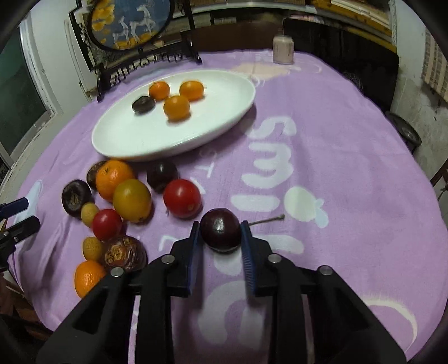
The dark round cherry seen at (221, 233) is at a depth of eleven centimetres.
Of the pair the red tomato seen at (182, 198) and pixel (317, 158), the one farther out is pixel (317, 158).
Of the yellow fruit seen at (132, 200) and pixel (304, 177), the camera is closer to the yellow fruit seen at (132, 200).
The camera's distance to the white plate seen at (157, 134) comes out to twenty-one centimetres.
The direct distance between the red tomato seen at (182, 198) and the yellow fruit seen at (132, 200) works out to four centimetres.
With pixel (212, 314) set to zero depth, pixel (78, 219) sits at six centimetres.
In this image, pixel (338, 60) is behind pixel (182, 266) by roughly one hundred thirty-eight centimetres.
